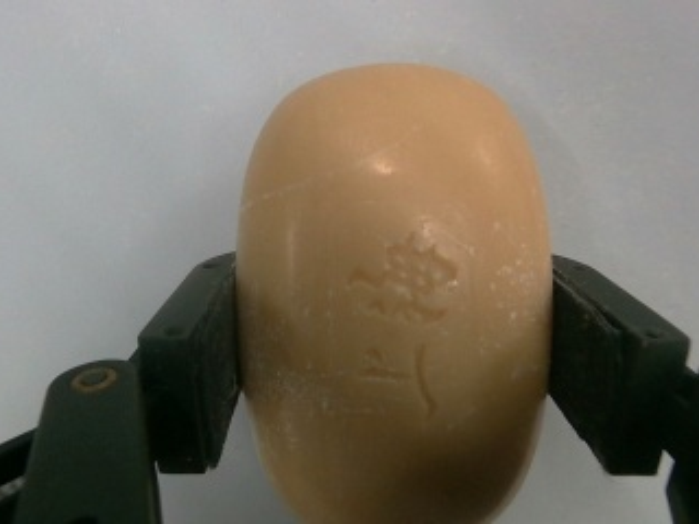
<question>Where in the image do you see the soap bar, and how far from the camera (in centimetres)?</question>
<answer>x=396, y=295, 7.4cm</answer>
